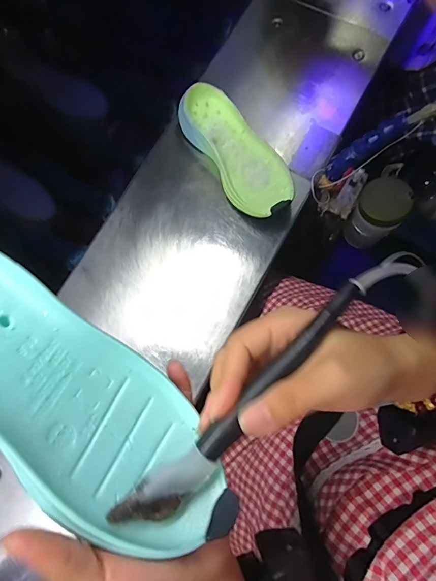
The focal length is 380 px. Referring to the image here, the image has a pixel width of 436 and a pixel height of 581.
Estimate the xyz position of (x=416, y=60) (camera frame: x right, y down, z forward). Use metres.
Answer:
(0.409, -0.474, 0.785)

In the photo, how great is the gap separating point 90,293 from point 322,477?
14.30 inches

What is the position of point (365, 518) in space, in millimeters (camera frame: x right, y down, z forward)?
(120, 186, 312)

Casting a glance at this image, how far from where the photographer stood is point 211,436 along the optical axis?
19.6 cm

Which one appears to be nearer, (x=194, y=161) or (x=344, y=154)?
(x=344, y=154)

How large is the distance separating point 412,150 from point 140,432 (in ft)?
3.602

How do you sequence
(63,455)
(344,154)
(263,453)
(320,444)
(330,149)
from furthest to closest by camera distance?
(330,149) > (344,154) > (263,453) > (320,444) > (63,455)

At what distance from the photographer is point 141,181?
22.32 inches

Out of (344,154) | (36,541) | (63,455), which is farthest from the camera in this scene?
(344,154)

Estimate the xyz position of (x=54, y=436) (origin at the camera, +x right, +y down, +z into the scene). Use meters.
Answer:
(-0.083, 0.073, 0.193)

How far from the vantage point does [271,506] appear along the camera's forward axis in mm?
398

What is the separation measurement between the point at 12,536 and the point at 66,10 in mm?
907

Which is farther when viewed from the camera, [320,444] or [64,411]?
[320,444]

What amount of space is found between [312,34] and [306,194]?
294 mm

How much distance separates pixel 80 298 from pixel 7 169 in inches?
10.16

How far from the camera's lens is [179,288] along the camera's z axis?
0.526 m

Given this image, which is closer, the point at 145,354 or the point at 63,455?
the point at 63,455

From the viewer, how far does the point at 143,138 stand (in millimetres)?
640

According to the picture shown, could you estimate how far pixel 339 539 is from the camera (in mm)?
322

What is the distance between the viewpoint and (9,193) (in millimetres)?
590

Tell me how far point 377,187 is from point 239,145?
0.218 m

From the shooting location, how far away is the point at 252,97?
603mm

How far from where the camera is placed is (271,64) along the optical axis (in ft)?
2.012
